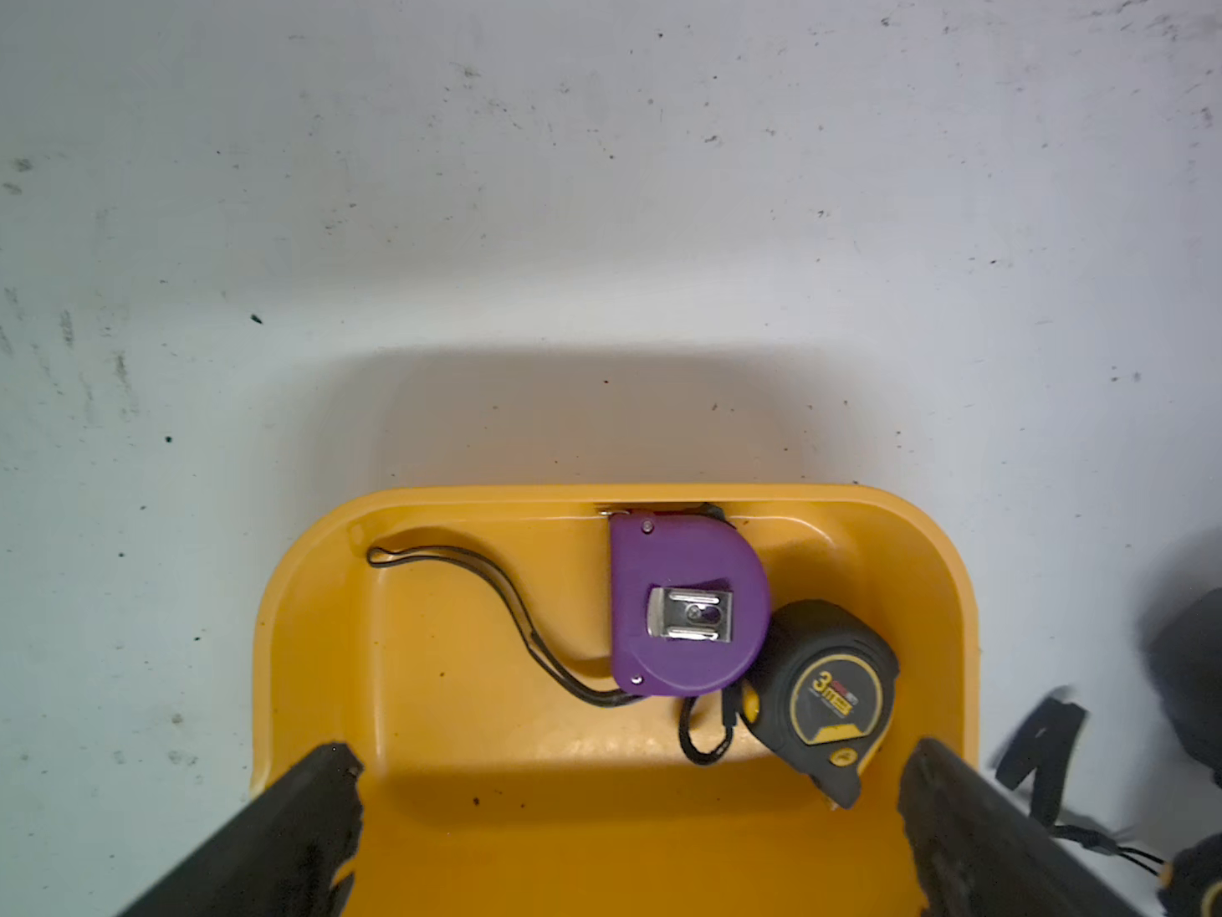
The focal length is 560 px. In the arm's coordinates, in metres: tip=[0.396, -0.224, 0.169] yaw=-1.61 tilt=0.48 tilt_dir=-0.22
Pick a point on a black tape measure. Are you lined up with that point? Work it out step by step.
Black tape measure: pixel (820, 678)
Spot straight below the gripper: (598, 572)
Offset right in the picture: about 0.087 m
Offset up in the picture: about -0.035 m
Picture right, in the arm's axes = (cos(yaw), sin(yaw)) = (cos(-1.61), sin(-1.61)) = (-0.039, -0.999)
Picture up, in the arm's axes = (-sin(yaw), cos(yaw)) = (0.999, -0.039)
Move = offset right * picture right + offset up * picture up = 0.087 * (-0.039, -0.999) + (-0.035) * (0.999, -0.039) = (-0.038, -0.086) m
Target = tip + move = (0.396, -0.224) + (-0.038, -0.086) = (0.358, -0.310) m
Distance to move = sqrt((-0.038)^2 + (-0.086)^2) = 0.094 m
Lined up (within 0.02 m)? 0.094 >= 0.02, so no
